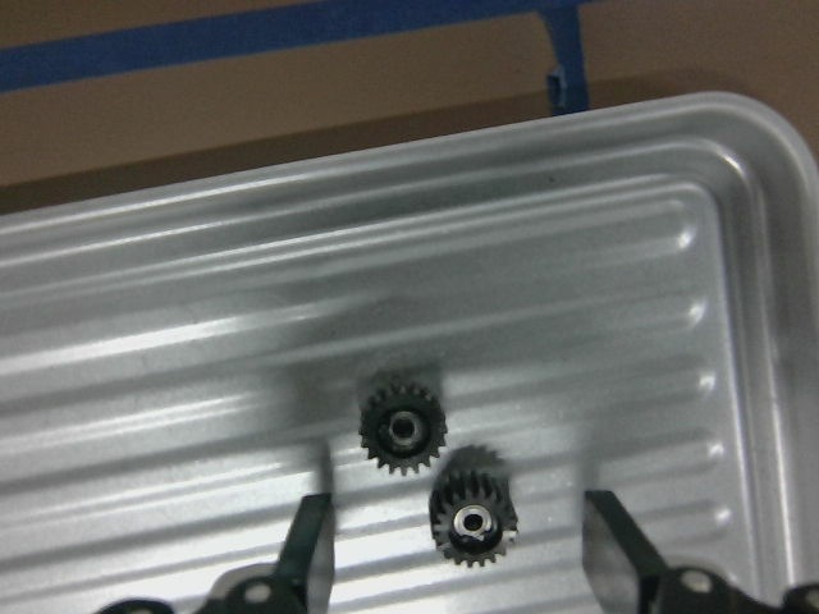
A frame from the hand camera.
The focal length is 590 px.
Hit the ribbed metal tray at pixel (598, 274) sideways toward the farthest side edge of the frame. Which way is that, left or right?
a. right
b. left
b
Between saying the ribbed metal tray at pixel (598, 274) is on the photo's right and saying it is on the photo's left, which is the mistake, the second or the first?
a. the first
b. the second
b
